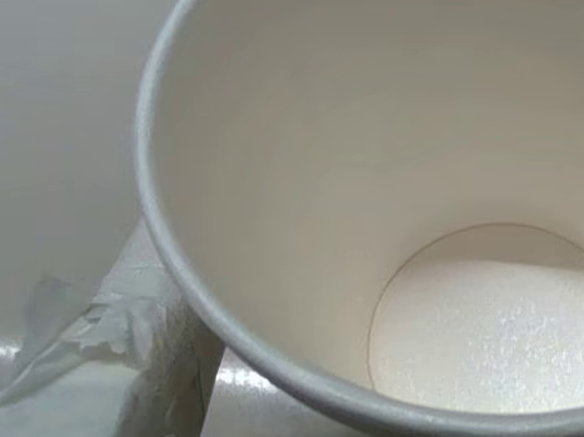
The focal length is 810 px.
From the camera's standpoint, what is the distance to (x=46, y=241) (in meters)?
0.211

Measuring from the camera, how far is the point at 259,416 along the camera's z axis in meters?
0.173

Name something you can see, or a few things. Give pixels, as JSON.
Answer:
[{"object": "cup", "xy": [488, 167]}]

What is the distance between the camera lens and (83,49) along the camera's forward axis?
0.785ft

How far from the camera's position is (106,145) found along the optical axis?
8.70 inches

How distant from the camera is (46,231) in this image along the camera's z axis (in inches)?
8.36

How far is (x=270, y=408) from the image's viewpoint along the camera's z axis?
0.568 ft
